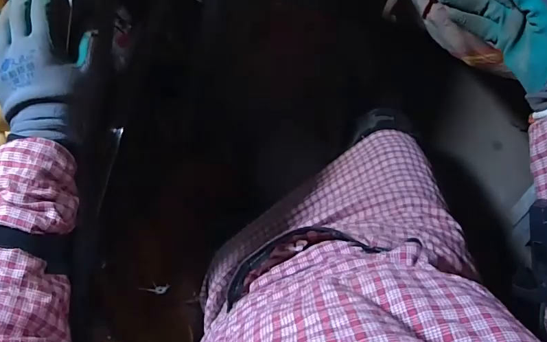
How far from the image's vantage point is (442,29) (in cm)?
58.8

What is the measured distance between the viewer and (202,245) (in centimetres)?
108.5

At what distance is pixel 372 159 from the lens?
661 millimetres

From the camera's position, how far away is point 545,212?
0.291 m

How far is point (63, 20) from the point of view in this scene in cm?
33.7

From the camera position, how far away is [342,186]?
2.151 feet

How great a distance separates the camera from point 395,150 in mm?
653

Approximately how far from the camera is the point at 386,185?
1.983ft
